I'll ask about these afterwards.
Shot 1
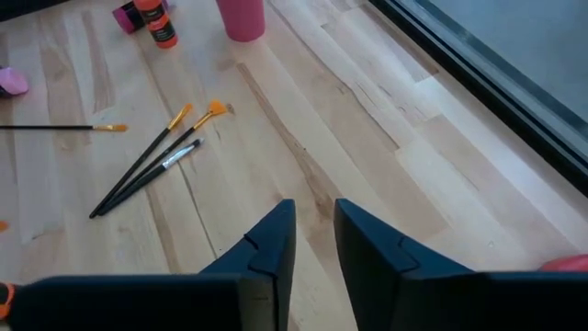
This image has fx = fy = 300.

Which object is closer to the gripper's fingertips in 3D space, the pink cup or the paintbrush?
the paintbrush
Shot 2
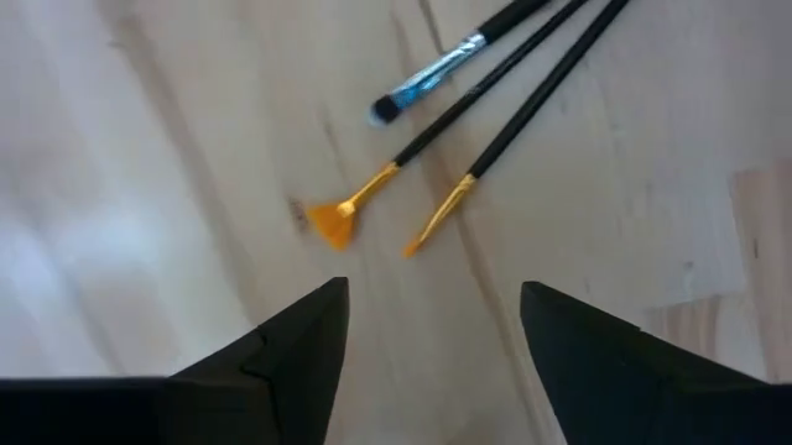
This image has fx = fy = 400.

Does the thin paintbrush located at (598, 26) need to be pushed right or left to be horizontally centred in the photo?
left
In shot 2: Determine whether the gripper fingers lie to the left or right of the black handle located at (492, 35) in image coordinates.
left
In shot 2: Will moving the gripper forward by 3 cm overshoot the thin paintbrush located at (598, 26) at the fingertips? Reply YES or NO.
NO
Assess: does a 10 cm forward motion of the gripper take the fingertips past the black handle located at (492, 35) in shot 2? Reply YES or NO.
YES
